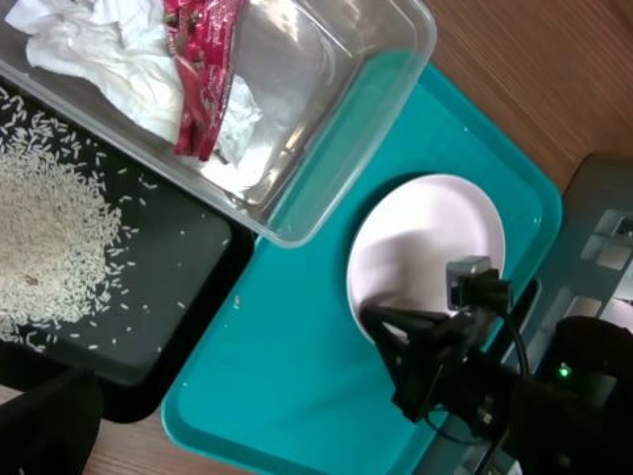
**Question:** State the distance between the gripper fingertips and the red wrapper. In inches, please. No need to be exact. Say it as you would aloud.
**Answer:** eleven inches

